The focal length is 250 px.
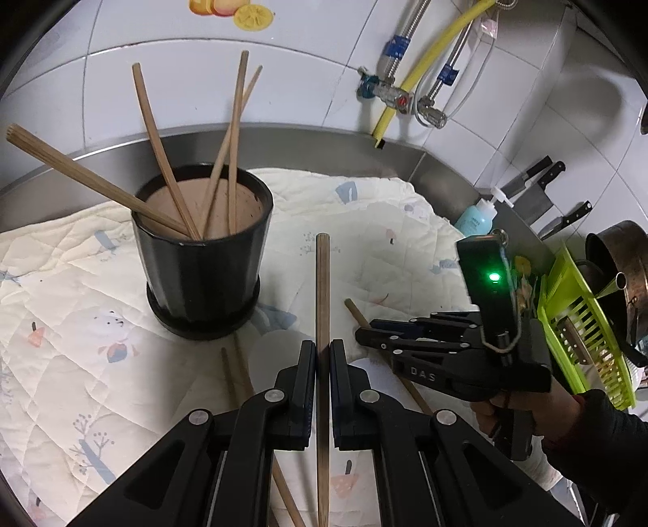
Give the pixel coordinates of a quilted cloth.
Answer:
[81, 365]

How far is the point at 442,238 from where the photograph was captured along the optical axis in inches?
16.79

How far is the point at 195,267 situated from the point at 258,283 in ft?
0.350

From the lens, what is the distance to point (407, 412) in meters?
0.072

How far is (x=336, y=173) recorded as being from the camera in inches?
15.70

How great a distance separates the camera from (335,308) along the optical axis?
26.7 cm

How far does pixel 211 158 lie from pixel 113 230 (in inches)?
5.66

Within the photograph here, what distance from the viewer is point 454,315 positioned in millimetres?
229

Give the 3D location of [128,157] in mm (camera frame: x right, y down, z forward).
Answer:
(-201, -126, 172)

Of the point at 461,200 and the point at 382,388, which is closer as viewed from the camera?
the point at 382,388

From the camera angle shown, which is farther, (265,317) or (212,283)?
(265,317)

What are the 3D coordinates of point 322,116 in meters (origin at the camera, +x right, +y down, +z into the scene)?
(-0.003, -0.248, 0.317)

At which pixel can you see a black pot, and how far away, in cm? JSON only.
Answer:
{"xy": [203, 280], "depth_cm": 14.6}

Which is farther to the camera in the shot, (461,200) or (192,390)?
(461,200)

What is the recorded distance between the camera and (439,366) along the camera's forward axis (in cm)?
14.7

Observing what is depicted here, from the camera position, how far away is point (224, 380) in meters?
0.181

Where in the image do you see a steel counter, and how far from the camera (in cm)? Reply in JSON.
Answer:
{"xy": [308, 142], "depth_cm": 31.5}

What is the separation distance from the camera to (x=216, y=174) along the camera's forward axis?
0.576 feet

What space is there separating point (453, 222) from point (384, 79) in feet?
1.195

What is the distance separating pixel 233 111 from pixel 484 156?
0.520m
